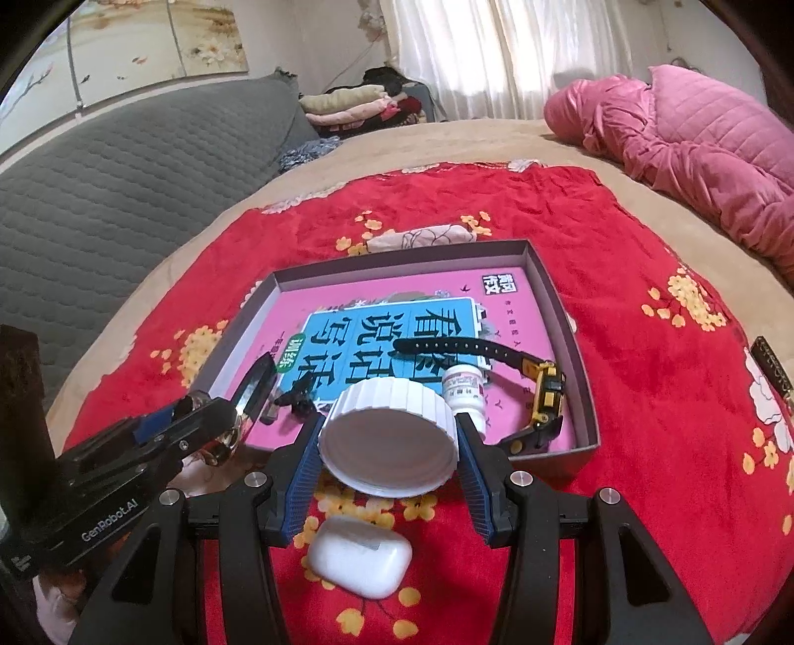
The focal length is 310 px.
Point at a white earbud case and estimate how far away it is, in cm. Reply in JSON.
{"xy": [359, 557], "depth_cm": 13.5}
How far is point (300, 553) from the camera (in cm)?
15.4
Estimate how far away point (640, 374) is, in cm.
18.0
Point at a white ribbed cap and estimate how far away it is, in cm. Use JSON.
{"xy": [389, 441], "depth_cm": 9.8}
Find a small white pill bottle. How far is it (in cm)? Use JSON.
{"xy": [464, 384], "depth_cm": 17.8}
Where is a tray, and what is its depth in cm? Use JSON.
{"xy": [557, 309], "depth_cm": 21.1}
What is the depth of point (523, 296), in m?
0.260
